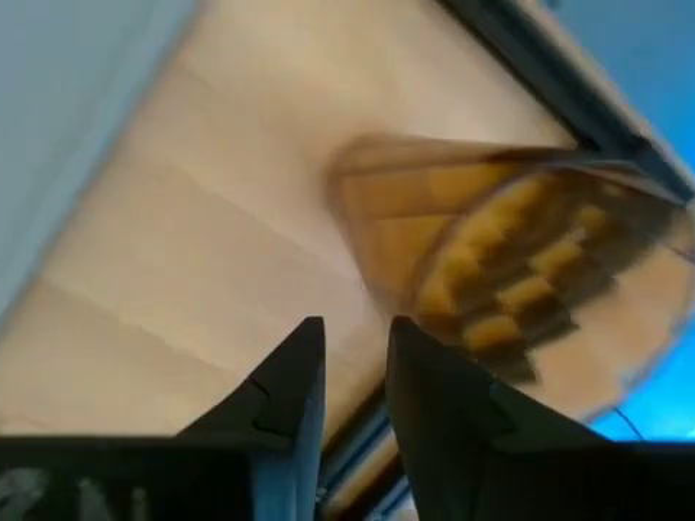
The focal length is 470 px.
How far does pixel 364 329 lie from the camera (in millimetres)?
303

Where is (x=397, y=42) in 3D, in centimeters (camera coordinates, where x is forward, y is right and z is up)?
(24.5, 2.5, 11.3)

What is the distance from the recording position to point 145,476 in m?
0.03

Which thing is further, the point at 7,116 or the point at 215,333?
the point at 215,333

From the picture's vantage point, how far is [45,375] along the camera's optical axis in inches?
9.94

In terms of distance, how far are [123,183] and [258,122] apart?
0.08m

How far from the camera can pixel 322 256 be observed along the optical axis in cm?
27.5

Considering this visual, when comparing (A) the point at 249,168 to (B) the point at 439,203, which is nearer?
(A) the point at 249,168

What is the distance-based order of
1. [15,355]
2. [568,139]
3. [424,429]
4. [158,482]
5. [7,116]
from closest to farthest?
[158,482] → [424,429] → [7,116] → [15,355] → [568,139]

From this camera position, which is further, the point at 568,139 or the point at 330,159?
the point at 568,139

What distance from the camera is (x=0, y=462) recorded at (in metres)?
0.03

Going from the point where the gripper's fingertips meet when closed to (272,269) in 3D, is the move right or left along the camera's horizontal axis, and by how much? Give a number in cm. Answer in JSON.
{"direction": "left", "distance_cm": 4.4}

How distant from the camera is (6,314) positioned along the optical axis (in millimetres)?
233

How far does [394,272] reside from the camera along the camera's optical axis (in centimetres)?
28.4

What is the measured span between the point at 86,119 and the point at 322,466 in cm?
26.5

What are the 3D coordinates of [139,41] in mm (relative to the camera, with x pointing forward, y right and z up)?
(209, -97, 103)

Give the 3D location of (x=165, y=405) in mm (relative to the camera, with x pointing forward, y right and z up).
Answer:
(281, -114, -91)

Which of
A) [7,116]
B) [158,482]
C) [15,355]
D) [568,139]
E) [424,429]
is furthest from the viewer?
[568,139]

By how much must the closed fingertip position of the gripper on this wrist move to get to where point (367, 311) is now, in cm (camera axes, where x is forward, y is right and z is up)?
(18.9, 1.1, -1.4)

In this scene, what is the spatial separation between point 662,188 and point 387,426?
0.23 metres

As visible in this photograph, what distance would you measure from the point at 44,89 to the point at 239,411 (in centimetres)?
21.6

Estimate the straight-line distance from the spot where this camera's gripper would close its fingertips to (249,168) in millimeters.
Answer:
160

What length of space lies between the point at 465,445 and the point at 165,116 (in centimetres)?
21.4

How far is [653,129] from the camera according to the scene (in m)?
0.30

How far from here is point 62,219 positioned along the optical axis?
22.5 cm

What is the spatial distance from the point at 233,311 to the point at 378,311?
3.61 inches

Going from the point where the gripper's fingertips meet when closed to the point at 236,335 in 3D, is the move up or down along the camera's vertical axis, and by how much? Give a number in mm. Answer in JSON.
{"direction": "down", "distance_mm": 27}
